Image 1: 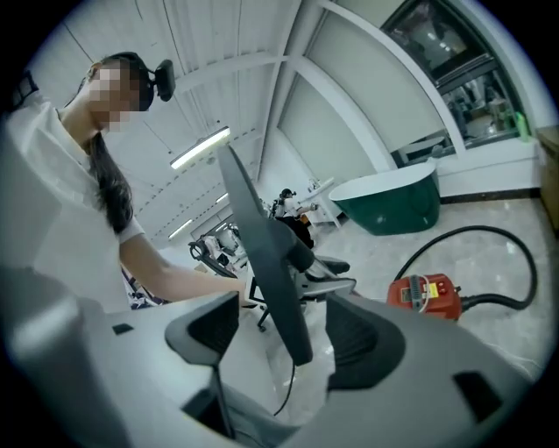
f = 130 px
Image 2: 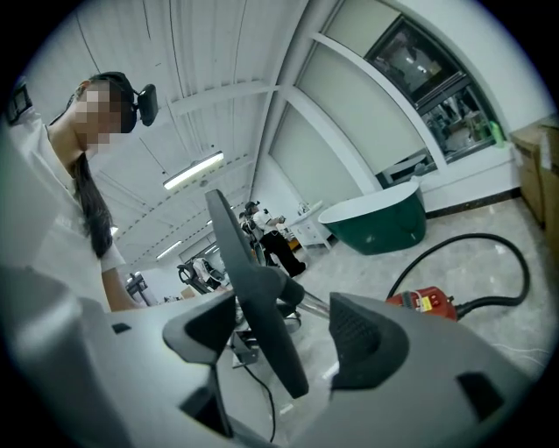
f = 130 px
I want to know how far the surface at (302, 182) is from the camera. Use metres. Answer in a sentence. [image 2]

The surface at (302, 182) sits about 2.77 m away.

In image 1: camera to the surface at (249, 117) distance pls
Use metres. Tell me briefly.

Approximately 2.30 m.

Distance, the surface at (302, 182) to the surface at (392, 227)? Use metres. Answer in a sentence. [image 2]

The distance is about 2.08 m.

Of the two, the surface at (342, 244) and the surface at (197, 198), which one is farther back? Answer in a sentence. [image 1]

That's the surface at (197, 198).

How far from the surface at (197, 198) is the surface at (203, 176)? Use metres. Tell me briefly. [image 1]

About 1.12 m.

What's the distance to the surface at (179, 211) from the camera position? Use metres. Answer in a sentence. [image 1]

The depth is 3.85 m.

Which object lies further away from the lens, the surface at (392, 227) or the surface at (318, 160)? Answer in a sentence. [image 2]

I'd go with the surface at (318, 160).

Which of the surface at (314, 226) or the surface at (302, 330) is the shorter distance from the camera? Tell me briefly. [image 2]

The surface at (302, 330), I think.

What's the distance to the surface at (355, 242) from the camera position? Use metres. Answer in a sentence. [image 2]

I'd estimate 1.39 m.

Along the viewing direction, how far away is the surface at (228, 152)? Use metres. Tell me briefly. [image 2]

Approximately 2.62 m.

